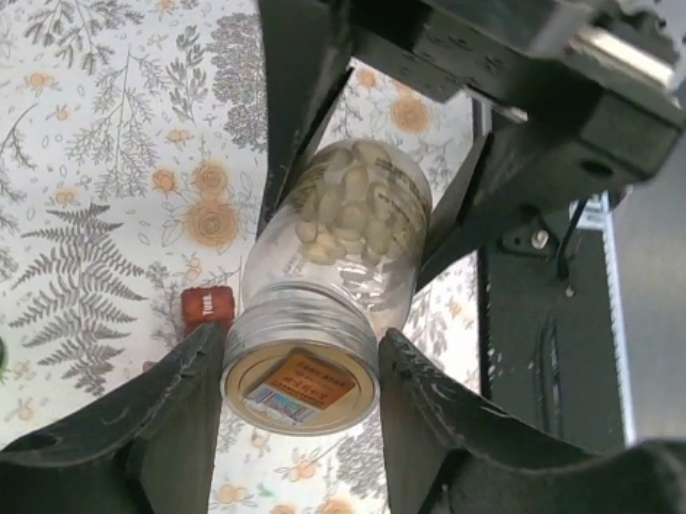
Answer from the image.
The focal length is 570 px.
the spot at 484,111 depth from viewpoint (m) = 0.57
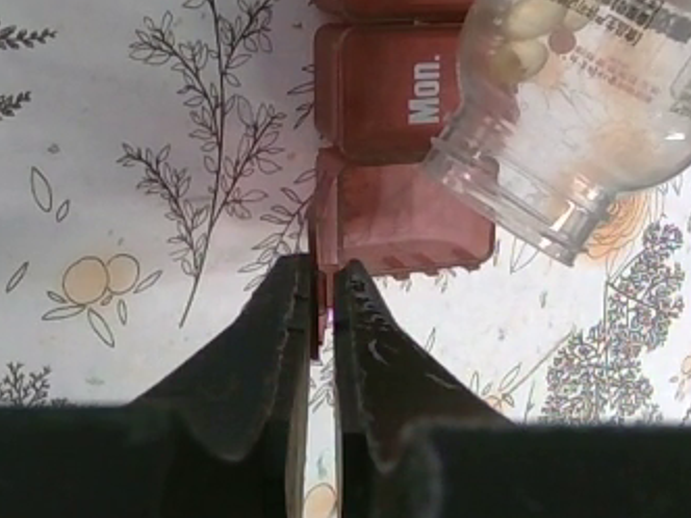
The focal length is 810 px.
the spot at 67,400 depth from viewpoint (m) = 0.18
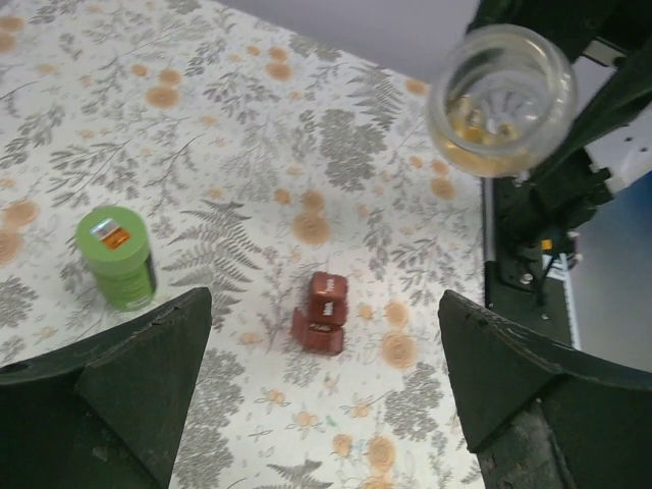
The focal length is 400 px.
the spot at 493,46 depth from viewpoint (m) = 0.13
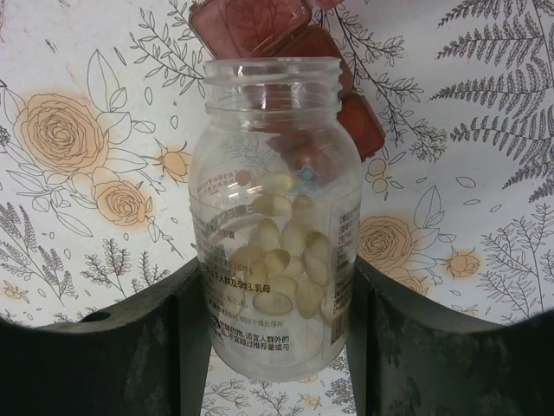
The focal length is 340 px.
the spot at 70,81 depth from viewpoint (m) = 0.15
